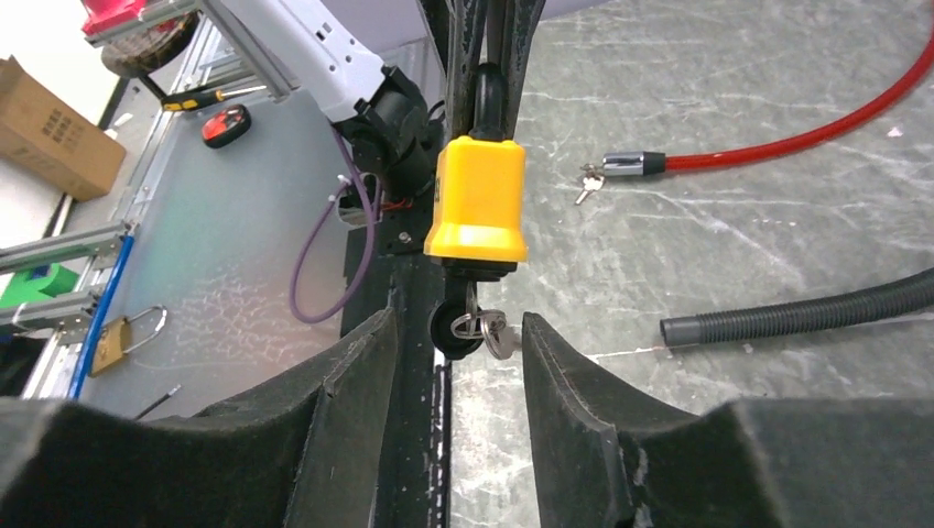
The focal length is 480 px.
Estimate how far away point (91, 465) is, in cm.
3.7
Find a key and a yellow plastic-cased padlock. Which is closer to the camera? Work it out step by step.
Key: at (592, 178), depth ≈ 51.4 cm
Yellow plastic-cased padlock: at (475, 233), depth ≈ 13.2 cm
Comparison: 13.2 < 51.4
Answer: yellow plastic-cased padlock
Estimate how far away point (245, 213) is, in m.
0.661
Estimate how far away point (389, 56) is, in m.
0.744
